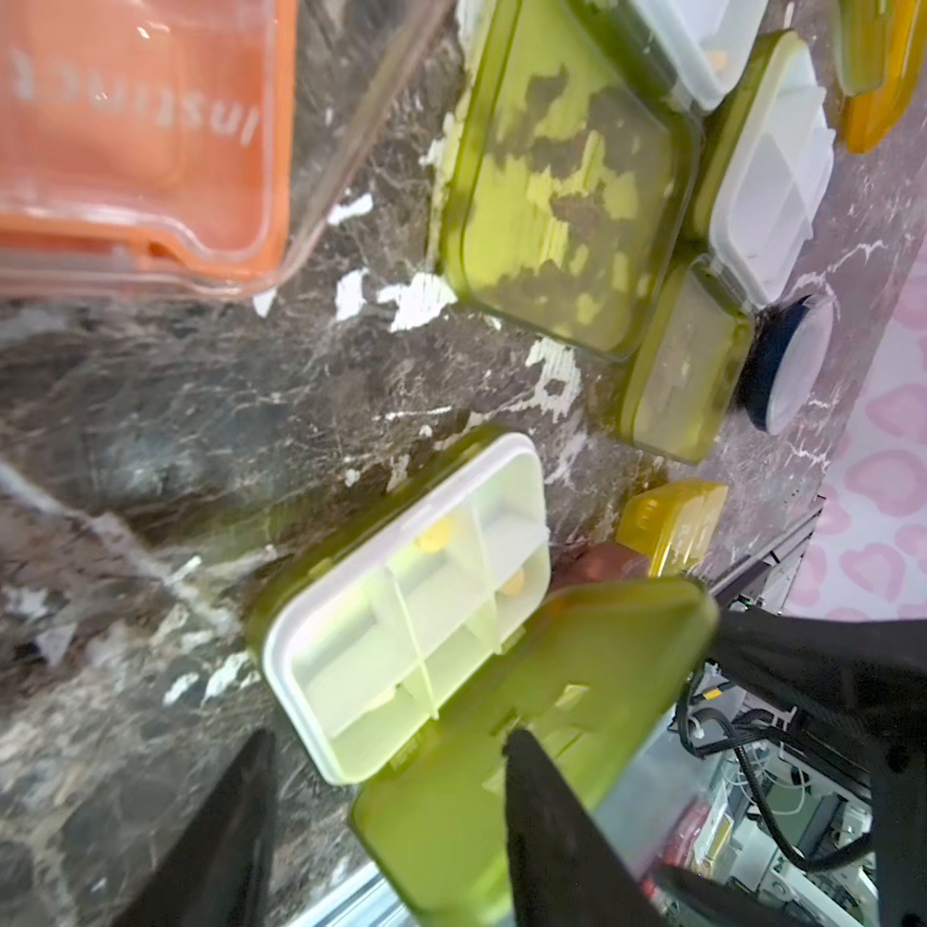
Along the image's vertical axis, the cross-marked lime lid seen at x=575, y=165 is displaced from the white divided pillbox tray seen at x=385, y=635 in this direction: up.
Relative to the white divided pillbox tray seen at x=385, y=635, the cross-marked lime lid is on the right in the image.
